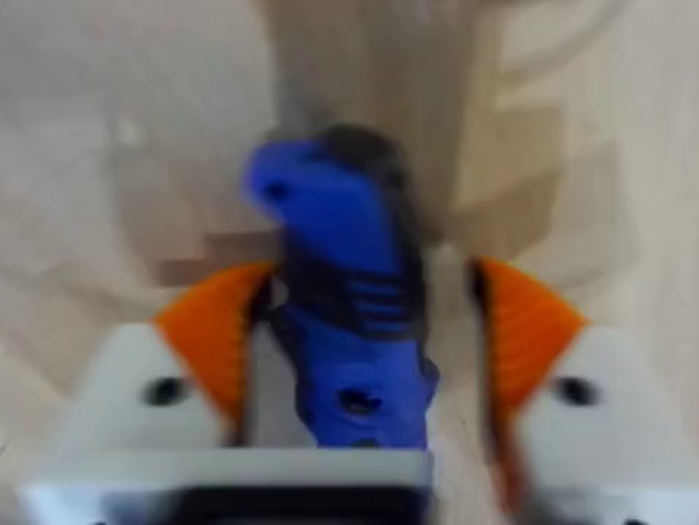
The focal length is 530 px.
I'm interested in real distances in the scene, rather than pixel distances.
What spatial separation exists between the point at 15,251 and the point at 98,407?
0.283 feet

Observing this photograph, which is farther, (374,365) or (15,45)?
(374,365)

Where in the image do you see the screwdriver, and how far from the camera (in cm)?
[344, 248], 17.3 cm

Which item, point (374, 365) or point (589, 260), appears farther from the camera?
point (589, 260)

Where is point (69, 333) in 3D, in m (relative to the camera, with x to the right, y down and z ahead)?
(-0.107, 0.027, 0.205)

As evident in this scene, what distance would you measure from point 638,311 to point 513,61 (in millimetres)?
135

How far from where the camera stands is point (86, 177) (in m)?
0.17

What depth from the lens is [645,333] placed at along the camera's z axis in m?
0.24

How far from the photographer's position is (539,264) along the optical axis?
0.21 m

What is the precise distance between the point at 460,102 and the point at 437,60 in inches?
0.63

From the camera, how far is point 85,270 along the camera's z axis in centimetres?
18.9

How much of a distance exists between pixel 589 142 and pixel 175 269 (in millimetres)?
152

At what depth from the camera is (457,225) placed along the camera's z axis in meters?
0.20

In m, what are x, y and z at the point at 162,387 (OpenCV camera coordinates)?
(-0.047, 0.031, 0.135)

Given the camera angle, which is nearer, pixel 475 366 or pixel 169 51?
pixel 169 51

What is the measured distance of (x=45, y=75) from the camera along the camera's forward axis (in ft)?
0.49

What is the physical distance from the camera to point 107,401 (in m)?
0.13

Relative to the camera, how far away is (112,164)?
0.548ft
